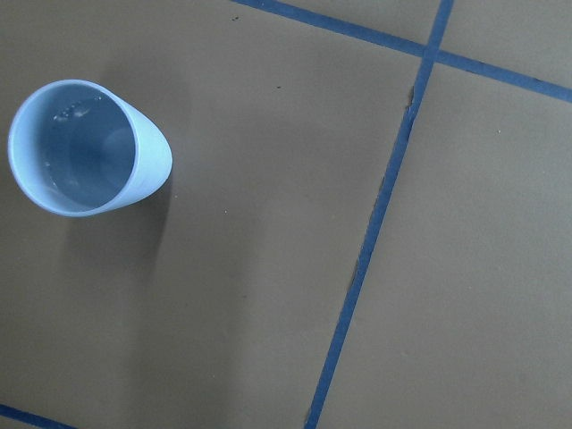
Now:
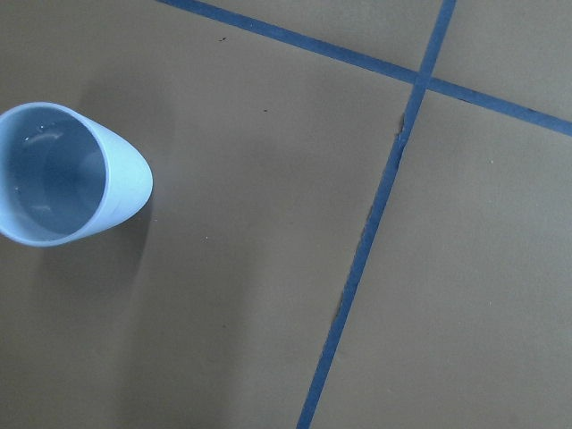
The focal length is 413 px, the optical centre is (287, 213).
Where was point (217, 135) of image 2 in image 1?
[233, 112]
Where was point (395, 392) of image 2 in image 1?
[409, 355]
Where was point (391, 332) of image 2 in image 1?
[405, 297]
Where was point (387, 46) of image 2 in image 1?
[396, 21]
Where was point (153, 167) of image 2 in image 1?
[172, 145]
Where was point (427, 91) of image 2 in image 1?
[435, 64]
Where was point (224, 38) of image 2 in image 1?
[237, 18]
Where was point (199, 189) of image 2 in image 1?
[217, 165]
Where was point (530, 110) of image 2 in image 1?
[536, 80]
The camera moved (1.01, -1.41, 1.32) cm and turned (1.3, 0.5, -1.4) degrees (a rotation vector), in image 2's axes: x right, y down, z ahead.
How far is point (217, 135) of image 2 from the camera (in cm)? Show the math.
Same point in image 1: (233, 112)
Lens distortion: small
With the camera's turn undone = (233, 112) rotated by (-1.3, -0.5, 1.4) degrees = (232, 120)
Disparity in x = 232 - 217 = 15 px
Pixels from centre = 232 - 287 = -55 px
Depth = (focal length × move right - pixels from centre × move ahead) / disparity = (413 × 1.01 - (-55) × 1.32) / 15 = (417.13 - (-72.6)) / 15 = 489.73 / 15 = 32.6 cm
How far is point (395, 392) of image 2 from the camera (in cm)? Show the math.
Same point in image 1: (409, 355)
Lens distortion: small
With the camera's turn undone = (409, 355) rotated by (-1.3, -0.5, 1.4) degrees = (402, 368)
Disparity in y = 368 - 392 = -24 px
Pixels from centre = 368 - 213 = 155 px
Depth = (focal length × move down - pixels from centre × move ahead) / disparity = (413 × (-1.41) - 155 × 1.32) / (-24) = (-582.33 - 204.6) / (-24) = -786.93 / (-24) = 32.8 cm
